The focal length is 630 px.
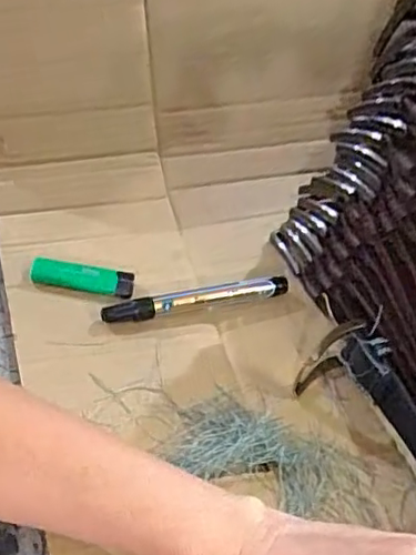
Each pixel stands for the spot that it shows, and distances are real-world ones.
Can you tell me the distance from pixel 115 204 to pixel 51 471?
31.6 cm

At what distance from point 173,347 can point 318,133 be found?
27.0cm

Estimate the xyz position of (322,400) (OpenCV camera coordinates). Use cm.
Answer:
(7.9, 8.7, 44.5)

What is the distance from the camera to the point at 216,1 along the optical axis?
606 millimetres

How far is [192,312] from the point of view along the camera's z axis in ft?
1.58

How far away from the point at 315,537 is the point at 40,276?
0.30m

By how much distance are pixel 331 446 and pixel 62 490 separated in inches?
7.88

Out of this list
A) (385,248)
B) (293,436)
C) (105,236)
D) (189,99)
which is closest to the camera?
(293,436)

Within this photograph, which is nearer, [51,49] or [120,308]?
[120,308]

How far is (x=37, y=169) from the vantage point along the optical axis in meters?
0.56

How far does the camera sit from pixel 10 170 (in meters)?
0.55

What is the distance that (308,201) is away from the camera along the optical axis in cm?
52.9

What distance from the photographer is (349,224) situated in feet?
1.56

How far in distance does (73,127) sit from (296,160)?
0.20 metres

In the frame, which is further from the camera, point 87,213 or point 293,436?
point 87,213

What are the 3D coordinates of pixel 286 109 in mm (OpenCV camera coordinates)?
(67, -145, 626)

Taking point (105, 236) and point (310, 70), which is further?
point (310, 70)

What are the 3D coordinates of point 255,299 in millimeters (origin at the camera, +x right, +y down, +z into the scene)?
(35, 20, 501)

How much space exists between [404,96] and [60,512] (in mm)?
322

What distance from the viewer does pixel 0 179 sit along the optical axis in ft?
1.80

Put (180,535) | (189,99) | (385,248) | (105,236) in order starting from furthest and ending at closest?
(189,99) > (105,236) > (385,248) > (180,535)

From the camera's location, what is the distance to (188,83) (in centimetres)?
59.9

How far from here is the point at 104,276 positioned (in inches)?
19.39
